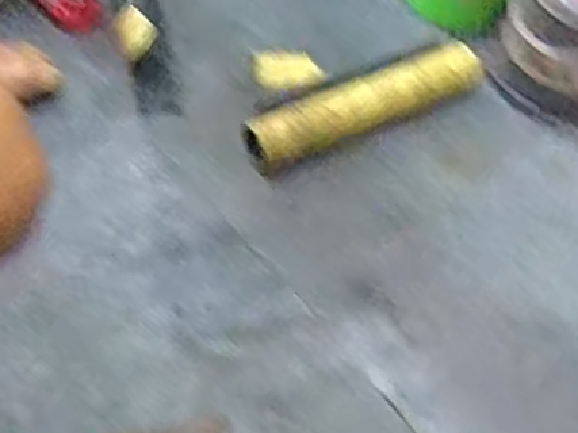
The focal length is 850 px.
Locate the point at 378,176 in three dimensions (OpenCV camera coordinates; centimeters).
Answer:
(9.3, -4.2, 90.4)

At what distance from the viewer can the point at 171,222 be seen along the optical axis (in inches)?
33.55

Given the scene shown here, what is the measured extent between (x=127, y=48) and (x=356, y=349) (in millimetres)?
423

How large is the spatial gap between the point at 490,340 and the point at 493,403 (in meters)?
0.063

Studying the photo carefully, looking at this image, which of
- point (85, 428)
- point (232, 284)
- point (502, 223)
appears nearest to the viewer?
point (85, 428)

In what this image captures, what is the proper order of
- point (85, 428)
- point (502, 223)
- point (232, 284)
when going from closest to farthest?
point (85, 428) < point (232, 284) < point (502, 223)

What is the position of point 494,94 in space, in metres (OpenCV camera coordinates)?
(0.238, -0.143, 1.010)

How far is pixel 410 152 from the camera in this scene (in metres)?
0.936

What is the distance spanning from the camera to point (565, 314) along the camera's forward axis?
84.0 cm

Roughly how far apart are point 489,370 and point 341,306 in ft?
0.471

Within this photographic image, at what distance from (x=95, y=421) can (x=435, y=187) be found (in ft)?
1.394

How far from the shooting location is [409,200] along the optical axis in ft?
2.927

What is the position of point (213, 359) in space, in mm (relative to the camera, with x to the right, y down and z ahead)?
(-71, 131, 782)

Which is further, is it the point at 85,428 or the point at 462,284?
the point at 462,284

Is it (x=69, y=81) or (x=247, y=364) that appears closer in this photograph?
(x=247, y=364)

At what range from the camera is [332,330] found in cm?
80.2

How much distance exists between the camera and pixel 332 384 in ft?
2.535

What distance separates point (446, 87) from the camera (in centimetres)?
97.2

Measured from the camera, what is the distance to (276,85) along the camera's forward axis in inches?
38.16

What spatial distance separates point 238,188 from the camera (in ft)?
2.895

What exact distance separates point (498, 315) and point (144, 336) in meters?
0.337

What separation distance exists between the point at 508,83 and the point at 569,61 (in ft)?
0.392
